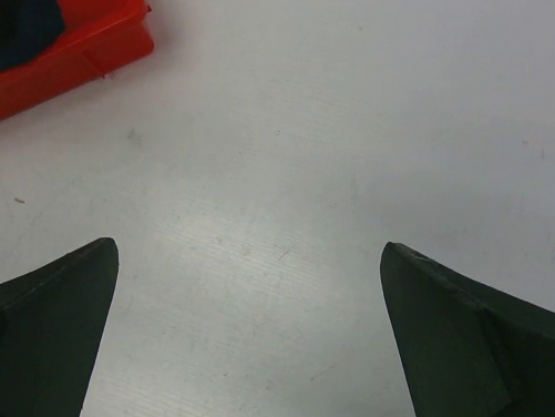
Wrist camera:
The actual distance between the spot at pixel (285, 113) and the spot at pixel (279, 192) is close to 8 centimeters.
The range from the camera to the spot at pixel (293, 290) is 37 centimeters.
For the spot at pixel (81, 338) versus the spot at pixel (264, 281), closer to the camera is the spot at pixel (81, 338).
Along the camera's viewing axis, the spot at pixel (449, 346) is 10 centimeters out.
